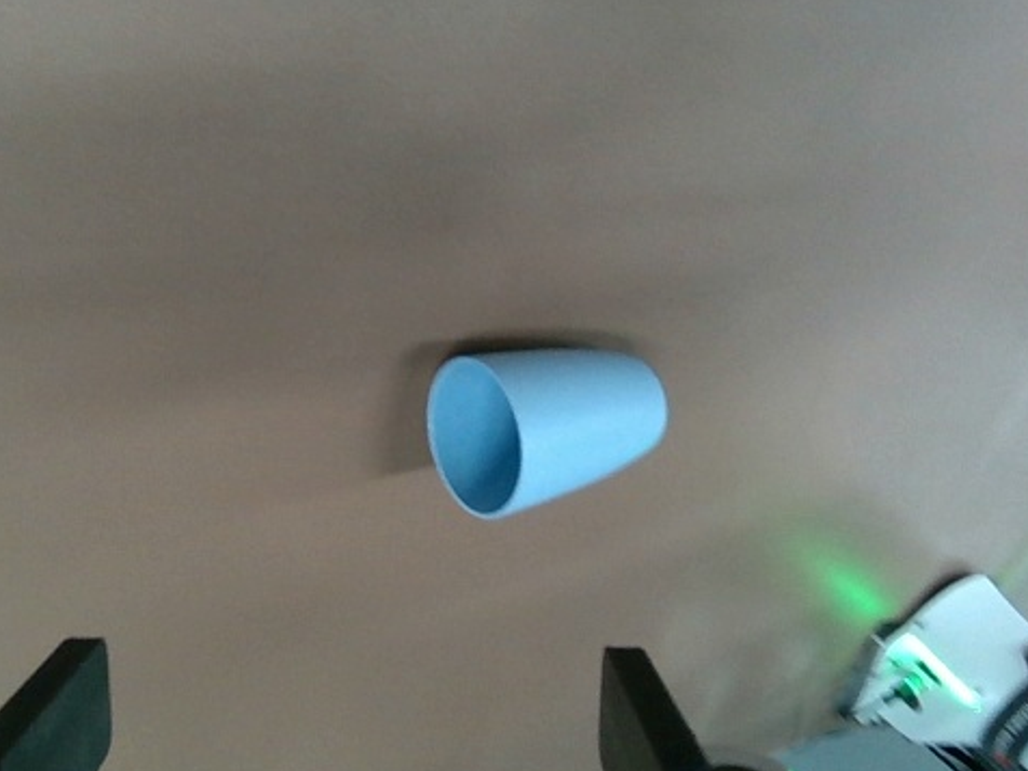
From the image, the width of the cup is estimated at 7.2 cm.
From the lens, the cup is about 38.5 cm away.
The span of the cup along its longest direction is 12.3 cm.
